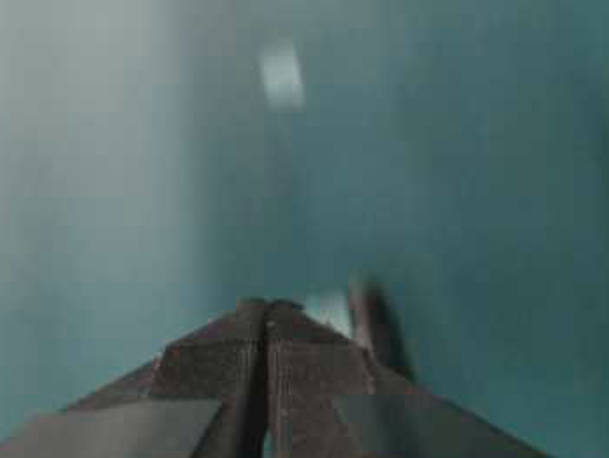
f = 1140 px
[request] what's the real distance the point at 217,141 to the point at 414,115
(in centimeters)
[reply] about 5.8 cm
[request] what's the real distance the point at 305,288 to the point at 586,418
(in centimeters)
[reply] about 8.4 cm
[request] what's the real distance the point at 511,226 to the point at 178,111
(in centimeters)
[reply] about 10.4 cm
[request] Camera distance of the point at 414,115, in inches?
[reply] about 13.3 in
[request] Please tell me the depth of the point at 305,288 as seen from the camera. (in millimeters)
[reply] about 323 mm
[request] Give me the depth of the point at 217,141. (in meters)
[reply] about 0.340 m
